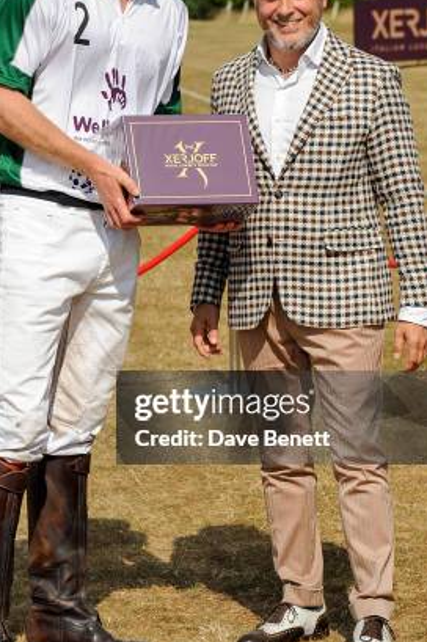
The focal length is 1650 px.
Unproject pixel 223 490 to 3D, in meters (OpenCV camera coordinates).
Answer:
(0.05, 0.75, 7.35)

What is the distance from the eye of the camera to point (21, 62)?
4.81 m

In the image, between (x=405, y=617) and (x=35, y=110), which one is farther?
(x=405, y=617)

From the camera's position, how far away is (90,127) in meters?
4.96

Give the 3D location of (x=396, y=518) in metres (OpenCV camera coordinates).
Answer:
(0.76, 0.82, 6.88)

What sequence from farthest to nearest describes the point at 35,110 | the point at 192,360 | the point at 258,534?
the point at 192,360 → the point at 258,534 → the point at 35,110

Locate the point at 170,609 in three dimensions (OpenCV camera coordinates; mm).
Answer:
(-151, 1009, 5796)

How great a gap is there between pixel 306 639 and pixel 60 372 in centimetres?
121

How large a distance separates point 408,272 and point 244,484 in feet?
8.34

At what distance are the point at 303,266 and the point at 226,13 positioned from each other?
65493 millimetres

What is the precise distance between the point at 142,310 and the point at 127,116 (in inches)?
280

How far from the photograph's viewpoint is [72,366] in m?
5.19

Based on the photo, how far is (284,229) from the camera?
5106mm

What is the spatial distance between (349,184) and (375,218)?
0.57 ft

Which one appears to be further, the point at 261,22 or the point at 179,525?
the point at 179,525

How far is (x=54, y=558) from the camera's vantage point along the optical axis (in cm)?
532

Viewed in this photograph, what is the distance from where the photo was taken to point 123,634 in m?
5.55

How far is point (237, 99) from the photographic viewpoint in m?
5.21

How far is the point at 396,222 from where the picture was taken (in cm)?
506

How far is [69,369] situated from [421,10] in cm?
2776

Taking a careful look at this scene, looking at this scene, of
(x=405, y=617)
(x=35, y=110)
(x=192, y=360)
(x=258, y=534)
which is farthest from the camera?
(x=192, y=360)

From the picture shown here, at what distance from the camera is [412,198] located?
503 centimetres
